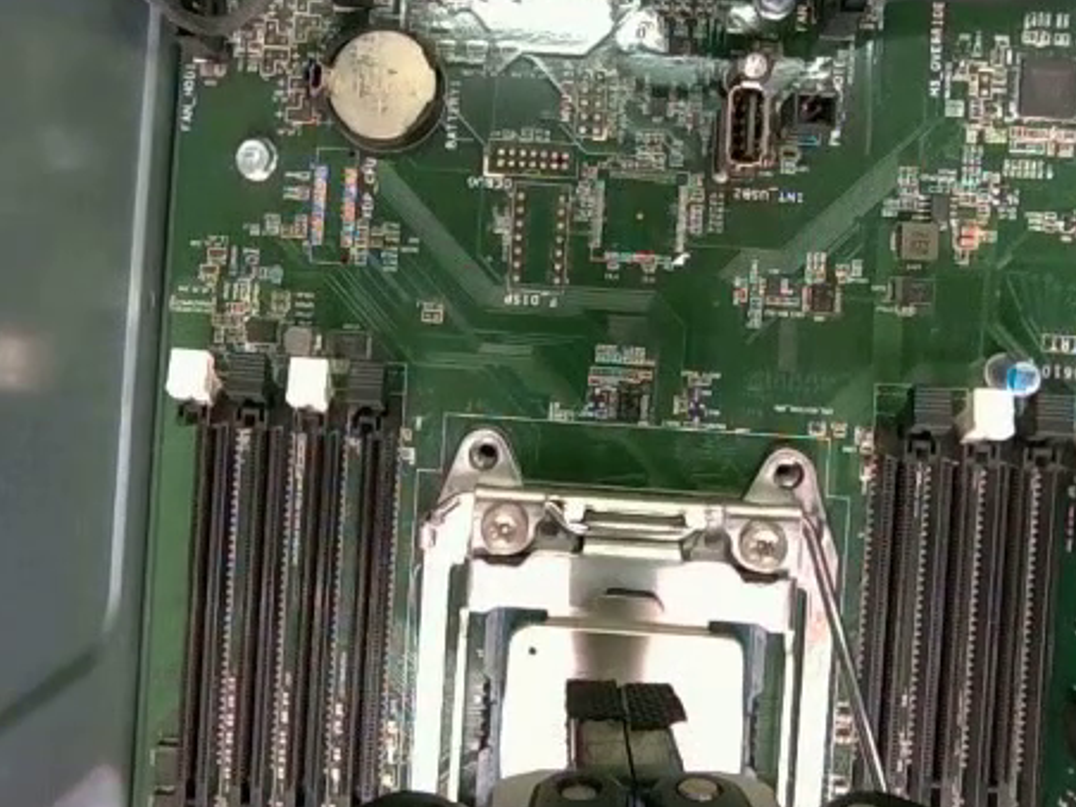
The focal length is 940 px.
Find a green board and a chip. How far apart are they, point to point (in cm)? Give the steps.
Green board: at (553, 272), depth ≈ 17.5 cm
Chip: at (1051, 82), depth ≈ 17.3 cm
Gap across the image ≈ 9.9 cm
Depth gap = 17.5 - 17.3 = 0.2 cm
Total distance = √(gap across the image² + depth gap²) = √(9.9² + 0.2²) = 9.9 cm
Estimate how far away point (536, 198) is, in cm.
17.6
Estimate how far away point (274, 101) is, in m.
0.177
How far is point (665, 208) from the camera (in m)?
0.175
